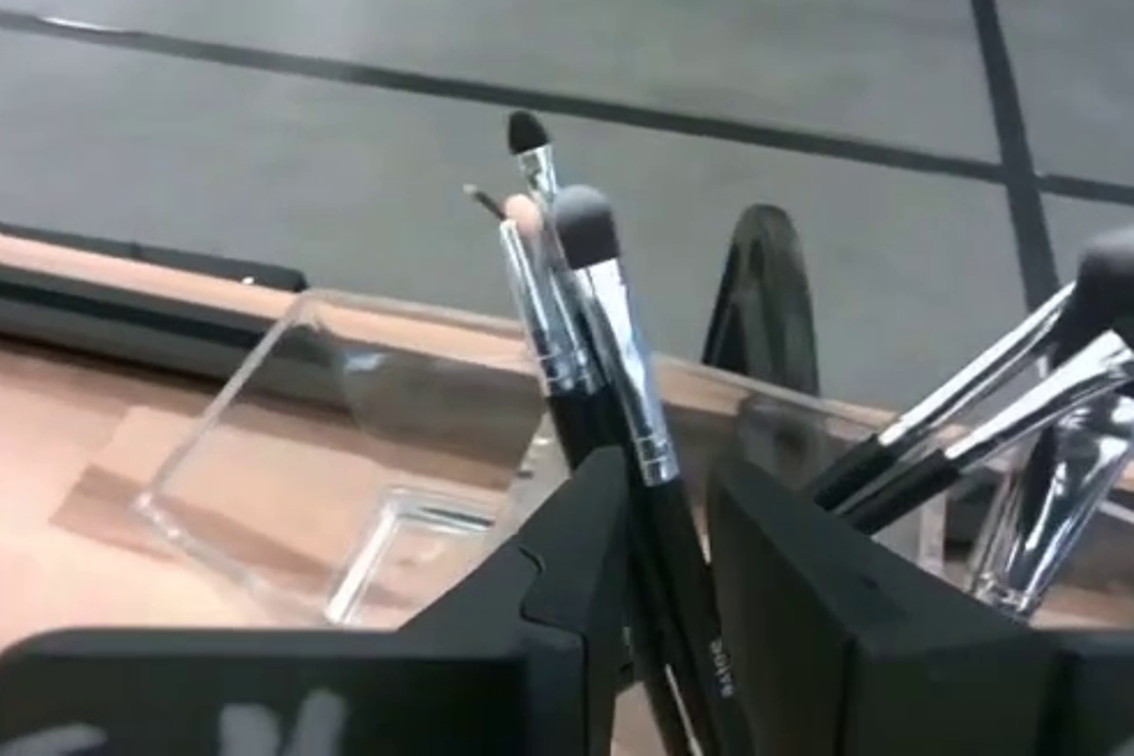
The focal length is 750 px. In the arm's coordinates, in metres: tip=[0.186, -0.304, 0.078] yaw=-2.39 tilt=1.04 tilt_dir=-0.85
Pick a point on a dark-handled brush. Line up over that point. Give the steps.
Dark-handled brush: pixel (609, 397)
Spot straight below the gripper: (660, 496)
Error right in the picture: about -0.008 m
Error up in the picture: about 0.015 m
Picture right, in the arm's axes = (cos(yaw), sin(yaw)) = (cos(-2.39), sin(-2.39)) = (-0.731, -0.683)
Picture up, in the arm's axes = (-sin(yaw), cos(yaw)) = (0.683, -0.731)
Move = error right * picture right + error up * picture up = -0.008 * (-0.731, -0.683) + 0.015 * (0.683, -0.731) = (0.016, -0.006) m
Goal = tip + move = (0.186, -0.304) + (0.016, -0.006) = (0.202, -0.310) m
Distance to move = sqrt(0.016^2 + (-0.006)^2) = 0.017 m
Lined up before the move (within 0.02 m)? 0.017 < 0.02, so yes
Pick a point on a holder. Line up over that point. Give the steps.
Holder: pixel (328, 510)
Spot straight below the gripper: (660, 496)
Error right in the picture: about -0.078 m
Error up in the picture: about 0.039 m
Picture right, in the arm's axes = (cos(yaw), sin(yaw)) = (cos(-2.39), sin(-2.39)) = (-0.731, -0.683)
Picture up, in the arm's axes = (-sin(yaw), cos(yaw)) = (0.683, -0.731)
Move = error right * picture right + error up * picture up = -0.078 * (-0.731, -0.683) + 0.039 * (0.683, -0.731) = (0.084, 0.025) m
Goal = tip + move = (0.186, -0.304) + (0.084, 0.025) = (0.270, -0.279) m
Distance to move = sqrt(0.084^2 + 0.025^2) = 0.088 m
Lined up before the move (within 0.02 m)? 0.088 >= 0.02, so no
